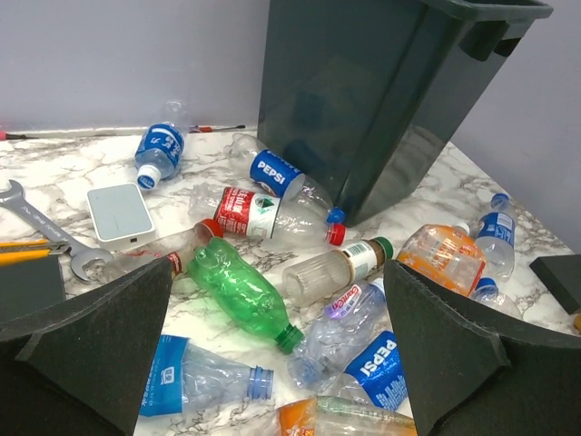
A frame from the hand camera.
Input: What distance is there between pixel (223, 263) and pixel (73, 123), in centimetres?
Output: They're about 42.9 cm apart.
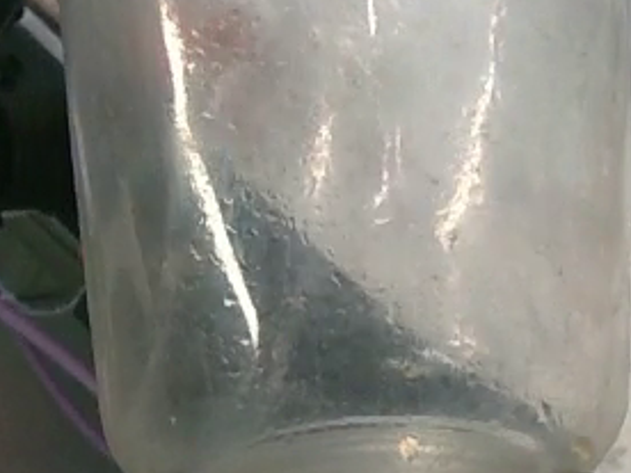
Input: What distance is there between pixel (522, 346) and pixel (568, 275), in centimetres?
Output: They're about 1.1 cm apart.
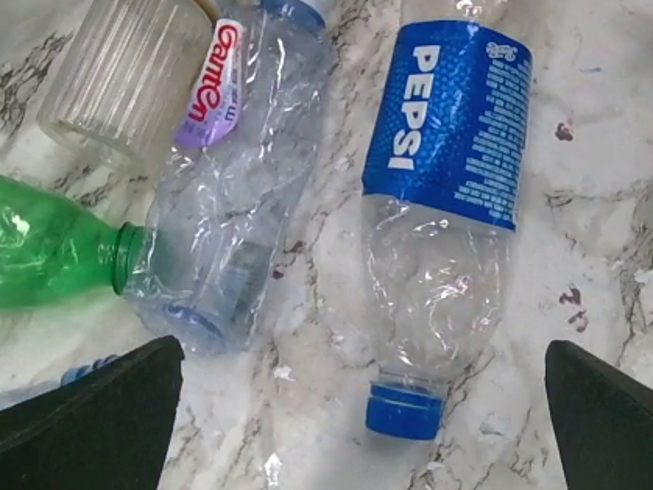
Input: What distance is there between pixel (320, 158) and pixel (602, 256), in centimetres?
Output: They're about 13.9 cm apart.
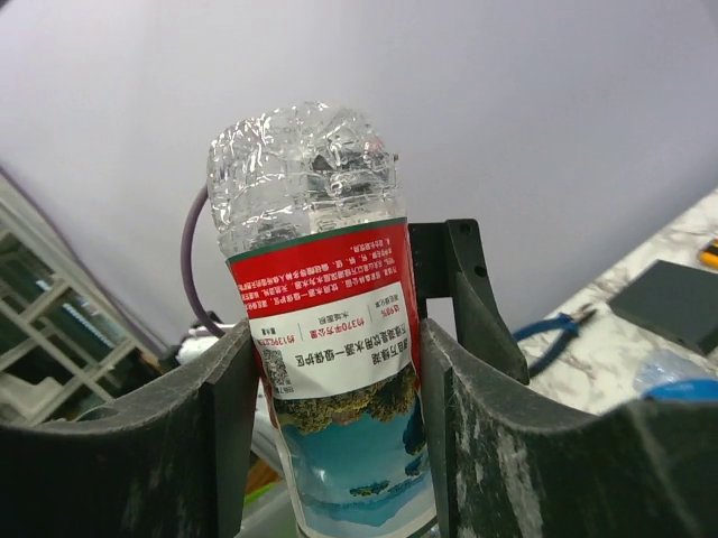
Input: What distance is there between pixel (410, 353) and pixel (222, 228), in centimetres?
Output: They're about 6.4 cm apart.
